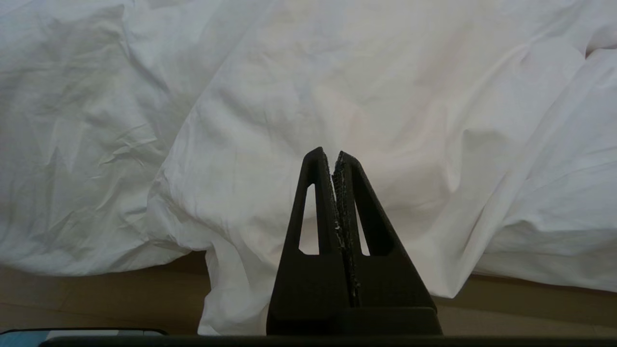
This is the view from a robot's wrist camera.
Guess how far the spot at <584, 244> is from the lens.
21.6 centimeters
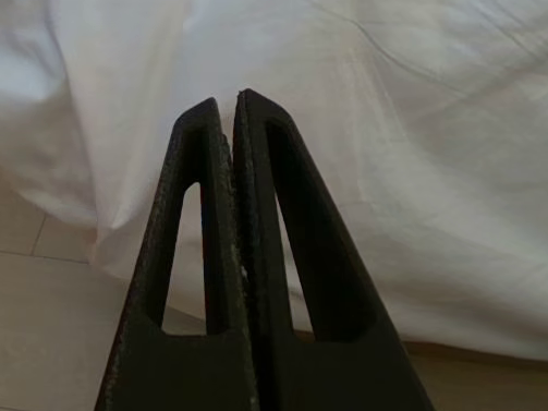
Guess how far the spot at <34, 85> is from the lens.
41.6 centimeters
